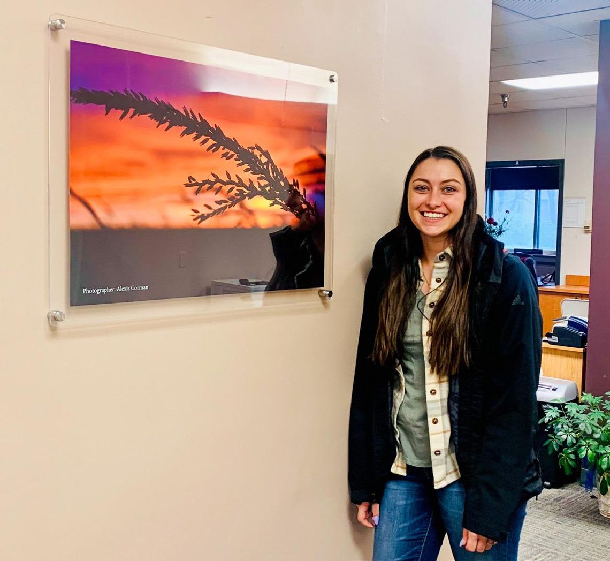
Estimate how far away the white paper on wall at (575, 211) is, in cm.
765.2
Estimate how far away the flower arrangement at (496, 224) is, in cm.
772.3
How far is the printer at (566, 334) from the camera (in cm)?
434.8
